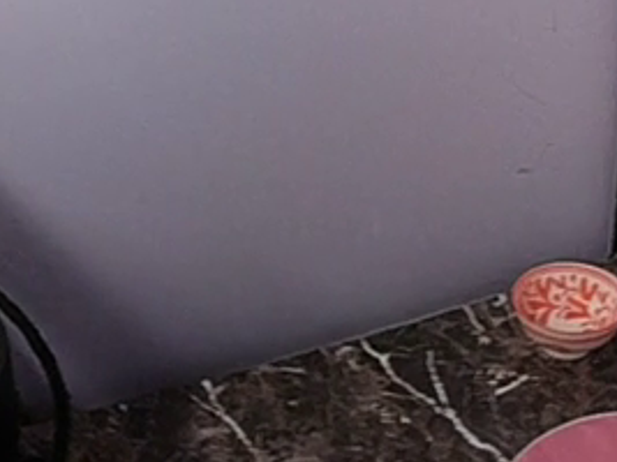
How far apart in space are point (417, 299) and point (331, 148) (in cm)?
21.8

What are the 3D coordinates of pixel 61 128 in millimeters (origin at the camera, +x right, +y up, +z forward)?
(-214, 87, 658)

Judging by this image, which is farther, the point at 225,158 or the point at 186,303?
the point at 186,303

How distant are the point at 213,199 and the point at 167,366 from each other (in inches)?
7.43

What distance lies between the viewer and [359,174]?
0.779 m

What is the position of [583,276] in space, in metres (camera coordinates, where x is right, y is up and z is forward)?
(0.278, -0.046, 0.768)

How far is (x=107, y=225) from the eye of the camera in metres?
0.713

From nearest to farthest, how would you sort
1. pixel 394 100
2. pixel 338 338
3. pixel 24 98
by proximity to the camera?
pixel 24 98, pixel 394 100, pixel 338 338

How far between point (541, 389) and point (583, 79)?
347mm

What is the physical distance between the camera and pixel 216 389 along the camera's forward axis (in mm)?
749

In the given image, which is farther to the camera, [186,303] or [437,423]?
[186,303]

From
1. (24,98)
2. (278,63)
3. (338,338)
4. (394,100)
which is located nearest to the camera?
(24,98)

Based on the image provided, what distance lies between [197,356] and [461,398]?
0.905ft

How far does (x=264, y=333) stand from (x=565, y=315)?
31.0 centimetres

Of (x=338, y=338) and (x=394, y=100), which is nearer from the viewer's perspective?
(x=394, y=100)

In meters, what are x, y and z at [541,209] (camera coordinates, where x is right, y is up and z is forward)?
(0.268, 0.025, 0.883)

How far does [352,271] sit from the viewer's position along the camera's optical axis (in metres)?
0.829

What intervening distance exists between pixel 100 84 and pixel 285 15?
0.564 feet

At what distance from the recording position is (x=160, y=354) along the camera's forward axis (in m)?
0.794

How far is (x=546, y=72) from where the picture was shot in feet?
2.625

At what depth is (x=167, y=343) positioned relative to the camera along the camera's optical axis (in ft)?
2.594

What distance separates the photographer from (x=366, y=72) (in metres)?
0.732

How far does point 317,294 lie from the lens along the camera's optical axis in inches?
32.58
